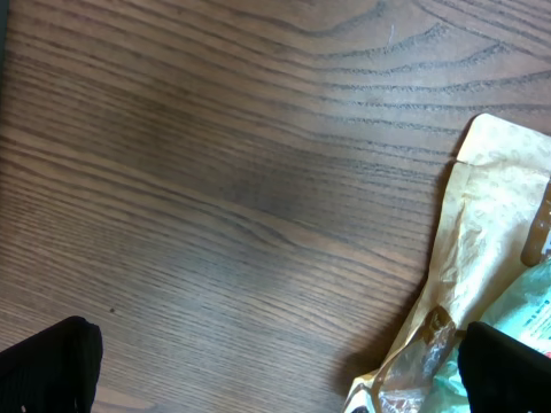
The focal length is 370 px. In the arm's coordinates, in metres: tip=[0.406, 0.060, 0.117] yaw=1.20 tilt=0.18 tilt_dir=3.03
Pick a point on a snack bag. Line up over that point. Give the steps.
Snack bag: pixel (540, 200)
Spot straight below the gripper: (283, 207)
Error right in the image ≈ 0.131 m
Error up in the image ≈ 0.011 m
Image right, in the arm's axes = (cos(yaw), sin(yaw)) = (cos(1.20), sin(1.20)) = (0.362, 0.932)
Image up, in the arm's axes = (-sin(yaw), cos(yaw)) = (-0.932, 0.362)
Move = error right × image right + error up × image up = 0.131 × (0.362, 0.932) + 0.011 × (-0.932, 0.362) = (0.037, 0.126) m
New position = tip + move = (0.406, 0.060) + (0.037, 0.126) = (0.443, 0.186) m
Distance to move = √(0.037² + 0.126²) = 0.131 m
Lined up before moving (within 0.02 m)? 0.131 ≥ 0.02, so no
